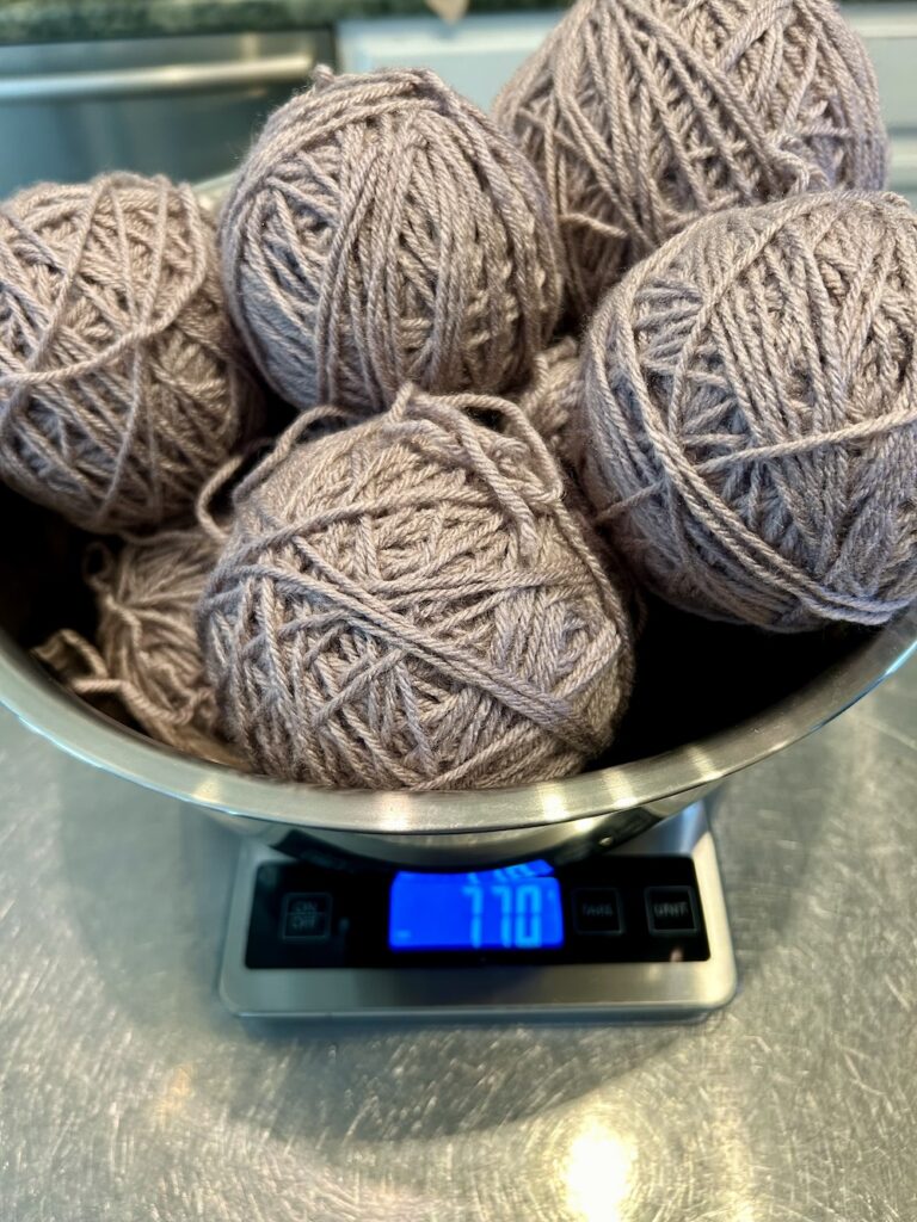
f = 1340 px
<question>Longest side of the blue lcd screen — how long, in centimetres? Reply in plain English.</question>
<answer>The true length of the blue lcd screen, not its pixel size, is 5.2 centimetres.</answer>
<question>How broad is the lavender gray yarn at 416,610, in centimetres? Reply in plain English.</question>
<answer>Side to side, the width of the lavender gray yarn at 416,610 is about 10.8 centimetres.</answer>
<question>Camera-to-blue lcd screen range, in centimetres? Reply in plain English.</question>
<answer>The distance between the lens and the blue lcd screen is 40.7 centimetres.</answer>
